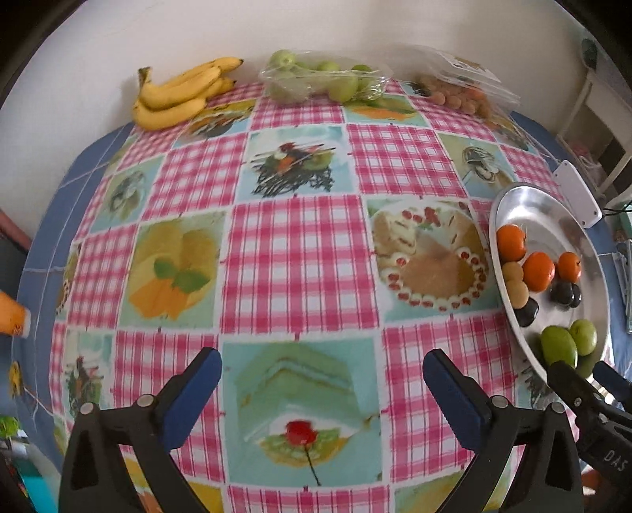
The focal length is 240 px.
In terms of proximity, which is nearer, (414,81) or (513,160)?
(513,160)

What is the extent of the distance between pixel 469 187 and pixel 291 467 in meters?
0.319

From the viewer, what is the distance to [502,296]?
5.66 inches

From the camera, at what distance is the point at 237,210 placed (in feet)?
0.709

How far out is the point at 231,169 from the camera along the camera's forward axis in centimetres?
23.9

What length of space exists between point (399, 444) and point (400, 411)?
2.7 centimetres

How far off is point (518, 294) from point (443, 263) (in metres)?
0.073

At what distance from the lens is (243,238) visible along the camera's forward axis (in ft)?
0.672

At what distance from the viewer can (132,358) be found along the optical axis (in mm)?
163

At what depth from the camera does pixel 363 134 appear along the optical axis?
0.254m

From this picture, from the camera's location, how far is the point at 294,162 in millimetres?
238

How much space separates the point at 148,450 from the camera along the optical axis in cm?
4.0

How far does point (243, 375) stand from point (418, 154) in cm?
28.6

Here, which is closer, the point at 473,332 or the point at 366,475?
the point at 366,475

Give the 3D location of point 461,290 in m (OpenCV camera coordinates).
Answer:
(0.121, 0.011, 0.181)

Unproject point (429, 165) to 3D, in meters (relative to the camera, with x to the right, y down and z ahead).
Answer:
(0.125, -0.129, 0.236)

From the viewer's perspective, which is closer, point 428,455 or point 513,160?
point 428,455

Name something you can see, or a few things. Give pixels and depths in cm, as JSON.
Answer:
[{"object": "bananas", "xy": [180, 93], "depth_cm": 25.6}]
